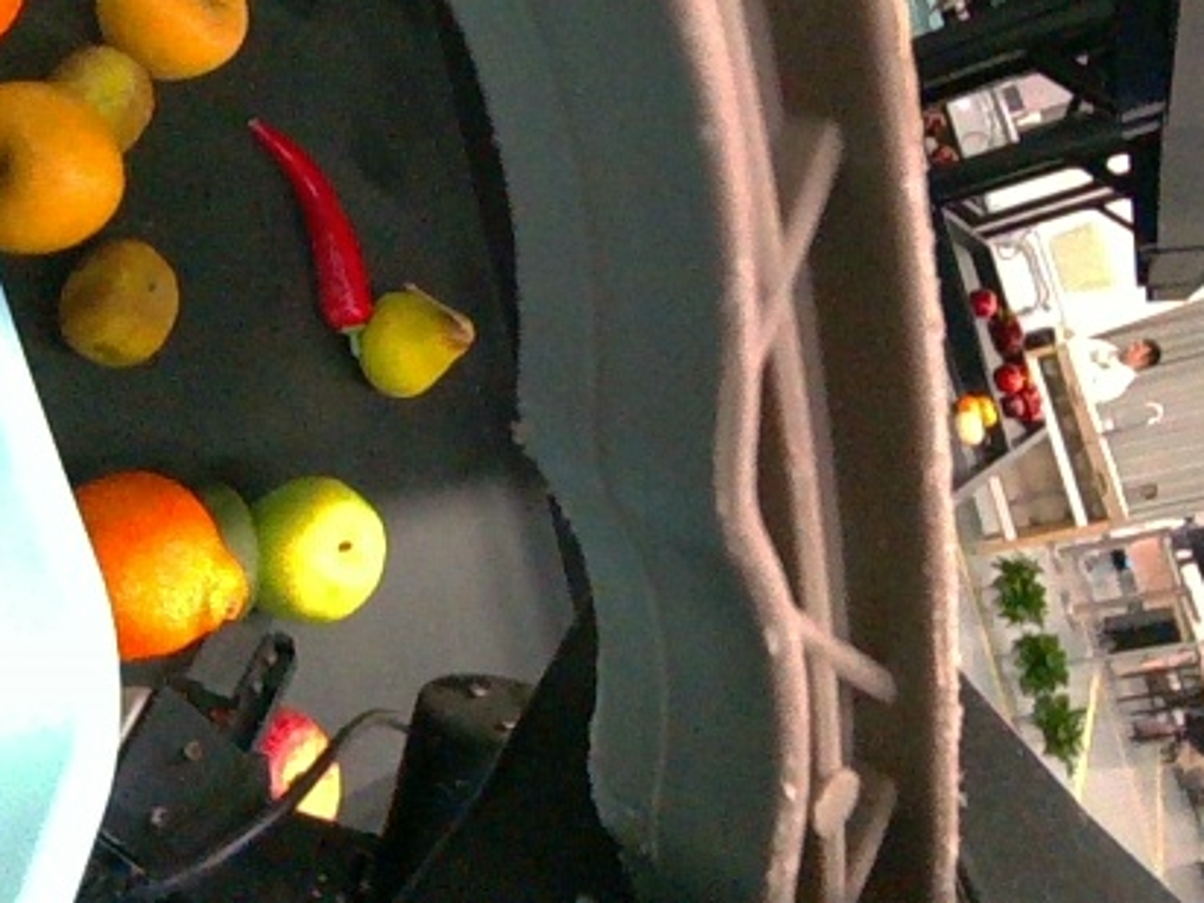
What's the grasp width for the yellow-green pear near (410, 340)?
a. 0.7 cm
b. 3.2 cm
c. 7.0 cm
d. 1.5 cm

c. 7.0 cm

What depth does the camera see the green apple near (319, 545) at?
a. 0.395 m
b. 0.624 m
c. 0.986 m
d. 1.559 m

b. 0.624 m

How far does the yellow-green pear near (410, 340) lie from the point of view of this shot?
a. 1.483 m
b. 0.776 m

b. 0.776 m

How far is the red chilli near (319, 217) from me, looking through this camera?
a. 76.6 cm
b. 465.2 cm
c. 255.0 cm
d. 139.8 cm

a. 76.6 cm

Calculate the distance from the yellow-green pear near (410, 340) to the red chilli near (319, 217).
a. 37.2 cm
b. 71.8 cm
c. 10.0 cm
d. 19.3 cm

c. 10.0 cm

